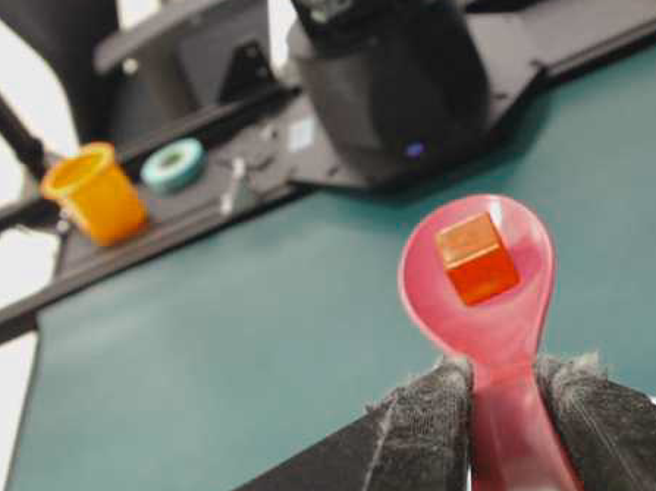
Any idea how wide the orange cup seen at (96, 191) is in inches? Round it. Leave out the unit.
2
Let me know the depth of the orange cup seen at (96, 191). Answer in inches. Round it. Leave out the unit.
29
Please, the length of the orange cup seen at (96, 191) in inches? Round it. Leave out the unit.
3
